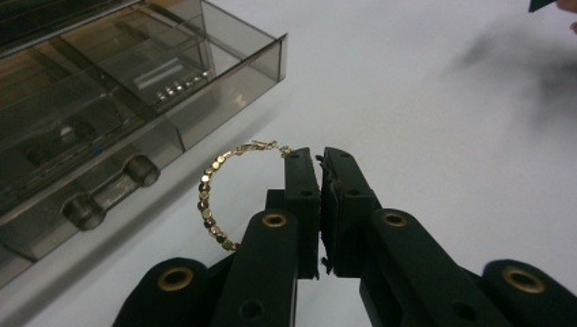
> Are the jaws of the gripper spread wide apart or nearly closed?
Nearly closed
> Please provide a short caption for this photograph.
Robot gripper beside a gold bracelet
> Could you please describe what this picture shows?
A black gripper is positioned over a white surface next to a gold-coloured beaded chain resembling a bracelet, with a transparent smoky plastic container at the upper left.
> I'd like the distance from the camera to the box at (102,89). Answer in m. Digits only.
0.163
